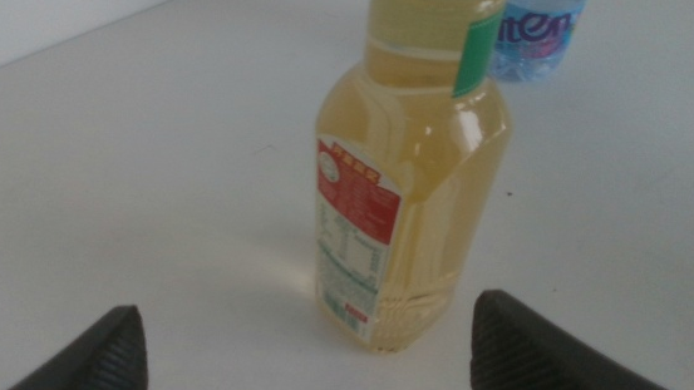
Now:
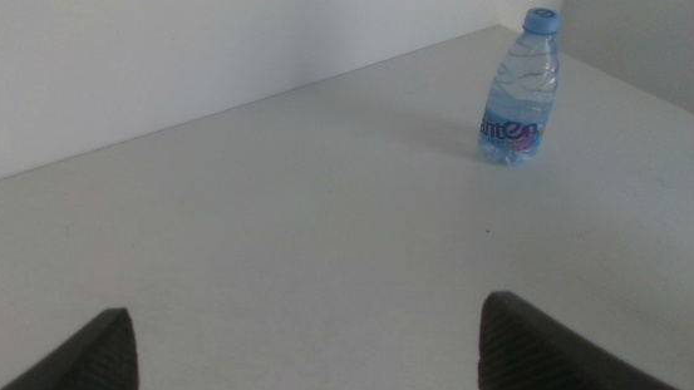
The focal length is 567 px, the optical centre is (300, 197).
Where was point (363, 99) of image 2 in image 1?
out of view
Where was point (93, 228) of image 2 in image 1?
out of view
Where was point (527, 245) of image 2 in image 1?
[573, 208]
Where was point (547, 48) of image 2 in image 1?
out of view
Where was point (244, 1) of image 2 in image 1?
out of view
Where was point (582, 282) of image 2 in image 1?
[670, 267]
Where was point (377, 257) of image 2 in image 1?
hidden
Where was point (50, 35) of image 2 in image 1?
out of view
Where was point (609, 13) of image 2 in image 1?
out of view
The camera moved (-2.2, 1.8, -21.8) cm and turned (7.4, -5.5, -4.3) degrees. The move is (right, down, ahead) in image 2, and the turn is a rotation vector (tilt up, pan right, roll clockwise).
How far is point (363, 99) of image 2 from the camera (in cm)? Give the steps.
In image 1: out of view, so can't triangulate
Estimated depth ≈ 74.6 cm
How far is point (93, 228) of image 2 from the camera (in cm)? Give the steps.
In image 1: out of view, so can't triangulate
Estimated depth ≈ 57.1 cm
